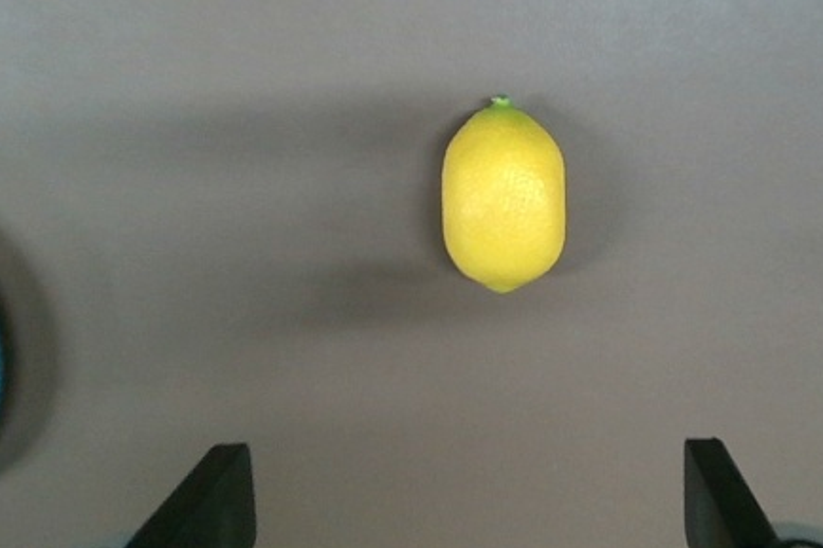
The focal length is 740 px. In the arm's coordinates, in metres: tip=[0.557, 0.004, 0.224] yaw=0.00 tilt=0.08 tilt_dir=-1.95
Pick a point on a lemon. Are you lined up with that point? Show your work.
Lemon: at (505, 200)
Where the gripper would land: (501, 244)
Offset right in the picture ~ 0.002 m
Offset up in the picture ~ 0.021 m
Picture right, in the arm's axes = (cos(yaw), sin(yaw)) = (cos(0.00), sin(0.00)) = (1.000, 0.000)
Picture up, in the arm's axes = (-sin(yaw), cos(yaw)) = (0.000, 1.000)
Move = offset right * picture right + offset up * picture up = 0.002 * (1.000, 0.000) + 0.021 * (0.000, 1.000) = (0.002, 0.021) m
Target = tip + move = (0.557, 0.004) + (0.002, 0.021) = (0.559, 0.025) m
Length of the move = sqrt(0.002**2 + 0.021**2) = 0.021 m
Lined up (within 0.02 m)? 0.021 >= 0.02, so no
